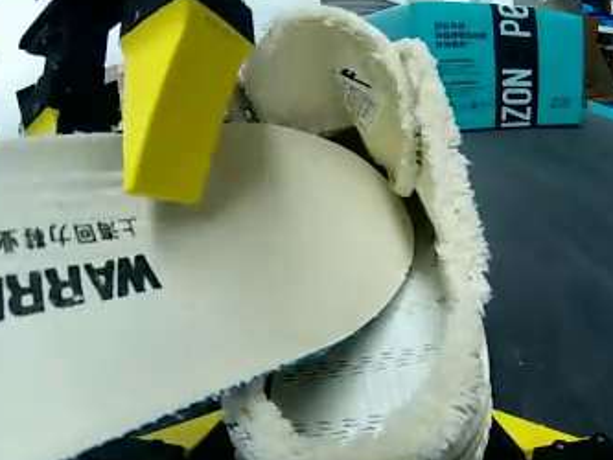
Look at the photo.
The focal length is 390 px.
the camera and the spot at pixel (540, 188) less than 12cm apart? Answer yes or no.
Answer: no
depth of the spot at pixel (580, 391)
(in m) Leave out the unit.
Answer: 0.099
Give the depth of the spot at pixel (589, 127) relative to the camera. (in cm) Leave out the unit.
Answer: 38.4
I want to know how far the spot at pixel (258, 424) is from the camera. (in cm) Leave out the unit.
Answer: 6.8
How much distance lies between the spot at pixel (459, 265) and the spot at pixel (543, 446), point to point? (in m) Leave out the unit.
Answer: 0.047
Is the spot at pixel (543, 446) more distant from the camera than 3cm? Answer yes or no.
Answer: yes
